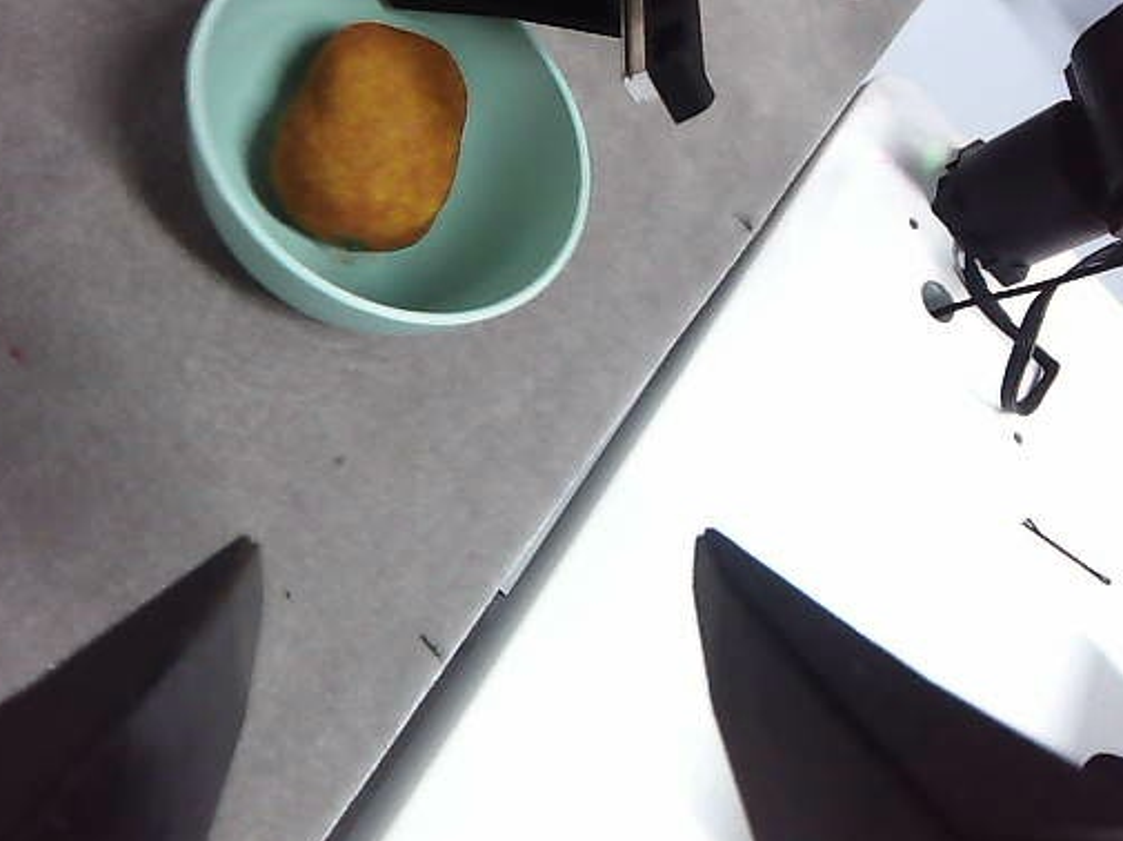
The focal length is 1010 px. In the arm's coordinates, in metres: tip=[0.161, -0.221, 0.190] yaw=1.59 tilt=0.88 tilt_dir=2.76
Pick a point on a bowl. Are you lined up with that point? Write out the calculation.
Bowl: at (232, 5)
Going straight down, the gripper lands at: (210, 687)
Error right in the picture ≈ -0.024 m (as if seen from straight overhead; perspective puts the point's pixel right of the landing spot)
Error up in the picture ≈ 0.166 m
Picture right, in the arm's axes = (cos(yaw), sin(yaw)) = (cos(1.59), sin(1.59)) = (-0.019, 1.000)
Picture up, in the arm's axes = (-sin(yaw), cos(yaw)) = (-1.000, -0.019)
Move = error right × picture right + error up × picture up = -0.024 × (-0.019, 1.000) + 0.166 × (-1.000, -0.019) = (-0.166, -0.027) m
Target = tip + move = (0.161, -0.221) + (-0.166, -0.027) = (-0.005, -0.248) m
Length of the move = √((-0.166)² + (-0.027)²) = 0.168 m
Lined up (within 0.02 m)? 0.168 ≥ 0.02, so no
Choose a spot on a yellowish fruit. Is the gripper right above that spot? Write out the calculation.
Yellowish fruit: at (370, 136)
Going straight down, the gripper lands at: (210, 687)
Error right in the picture ≈ 0.018 m
Error up in the picture ≈ 0.142 m
Picture right, in the arm's axes = (cos(yaw), sin(yaw)) = (cos(1.59), sin(1.59)) = (-0.019, 1.000)
Picture up, in the arm's axes = (-sin(yaw), cos(yaw)) = (-1.000, -0.019)
Move = error right × picture right + error up × picture up = 0.018 × (-0.019, 1.000) + 0.142 × (-1.000, -0.019) = (-0.142, 0.015) m
Target = tip + move = (0.161, -0.221) + (-0.142, 0.015) = (0.019, -0.206) m
Length of the move = √((-0.142)² + 0.015²) = 0.143 m
Lined up (within 0.02 m)? 0.143 ≥ 0.02, so no
